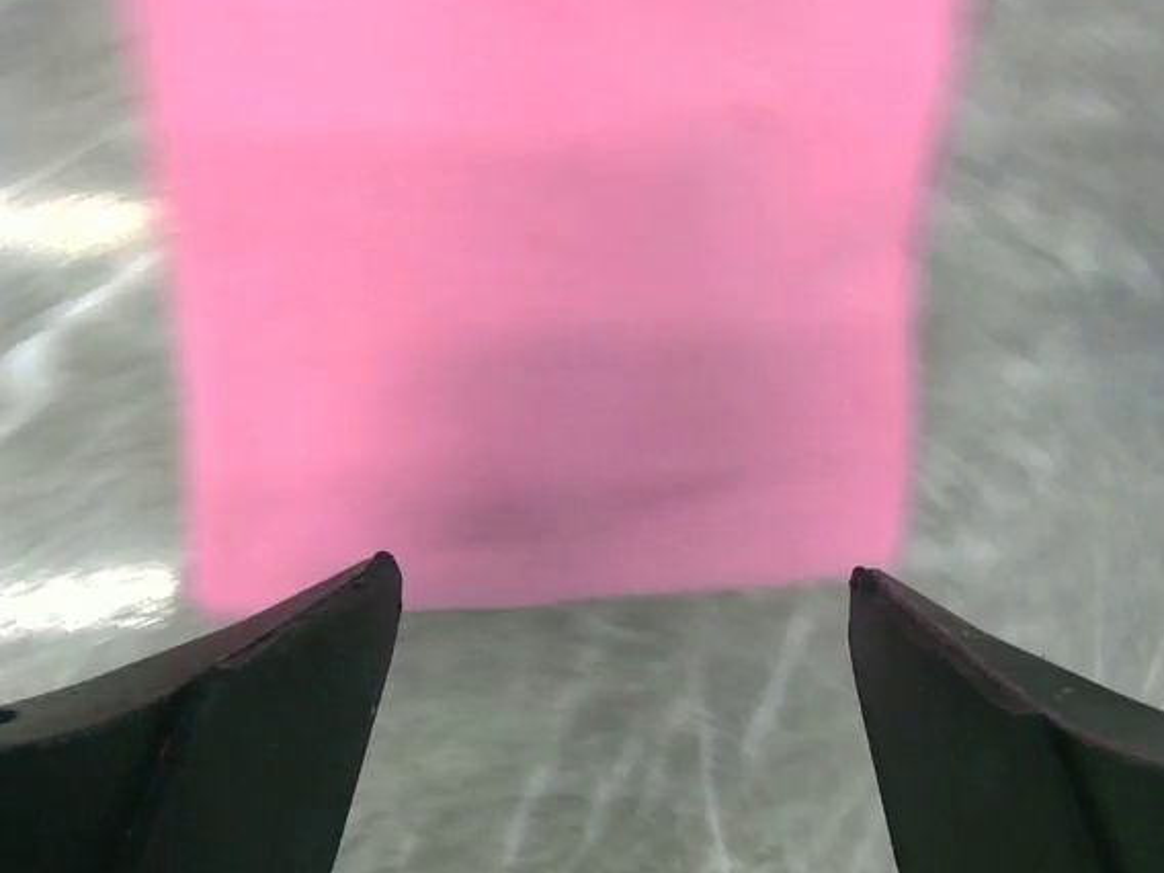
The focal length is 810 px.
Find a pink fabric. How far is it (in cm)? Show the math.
Location: (544, 267)
Edges: (177, 302), (912, 302)
Span in pixels = 912 - 177 = 735 px
Actual span ~ 24.3 cm
Distance from the camera = focal length * actual span / span in pixels = 810 * 24.3 / 735 = 26.8 cm
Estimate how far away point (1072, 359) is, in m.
0.338
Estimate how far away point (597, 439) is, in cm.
26.5
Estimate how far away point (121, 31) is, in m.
0.198
